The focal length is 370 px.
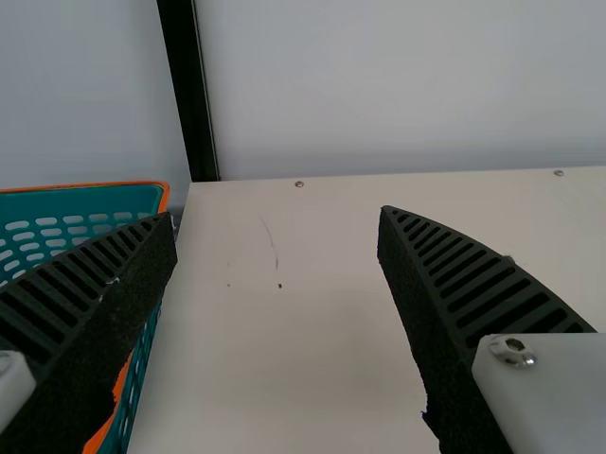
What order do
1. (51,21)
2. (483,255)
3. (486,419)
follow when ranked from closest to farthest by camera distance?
(486,419)
(483,255)
(51,21)

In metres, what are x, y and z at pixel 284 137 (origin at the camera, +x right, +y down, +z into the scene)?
(-0.030, -0.133, 0.589)

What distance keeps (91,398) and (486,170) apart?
69.3 centimetres

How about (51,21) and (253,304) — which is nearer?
(253,304)

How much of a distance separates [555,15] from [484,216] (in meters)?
0.299

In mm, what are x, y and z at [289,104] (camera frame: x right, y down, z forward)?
(-21, -176, 559)

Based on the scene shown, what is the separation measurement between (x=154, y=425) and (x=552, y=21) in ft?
2.257

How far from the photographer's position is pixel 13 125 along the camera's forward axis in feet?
1.756

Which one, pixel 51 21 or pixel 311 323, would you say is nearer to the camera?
pixel 311 323

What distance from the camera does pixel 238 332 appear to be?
0.365 meters

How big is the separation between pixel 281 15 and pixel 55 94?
1.100 feet

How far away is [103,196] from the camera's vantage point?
0.486 m

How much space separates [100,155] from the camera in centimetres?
57.8

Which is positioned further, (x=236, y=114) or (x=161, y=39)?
(x=236, y=114)

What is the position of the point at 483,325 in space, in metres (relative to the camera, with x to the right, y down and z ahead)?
(0.038, 0.022, 0.078)

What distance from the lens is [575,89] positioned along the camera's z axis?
1.900ft

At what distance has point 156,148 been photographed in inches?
22.84

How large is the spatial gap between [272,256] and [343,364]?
15.6 cm

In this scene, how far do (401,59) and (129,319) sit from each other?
0.539 metres

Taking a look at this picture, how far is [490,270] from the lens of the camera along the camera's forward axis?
0.296 ft

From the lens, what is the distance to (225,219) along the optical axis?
0.494 metres

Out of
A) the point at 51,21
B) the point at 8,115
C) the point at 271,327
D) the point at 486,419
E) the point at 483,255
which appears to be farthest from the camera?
the point at 8,115

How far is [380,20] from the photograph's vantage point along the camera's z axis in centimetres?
50.0
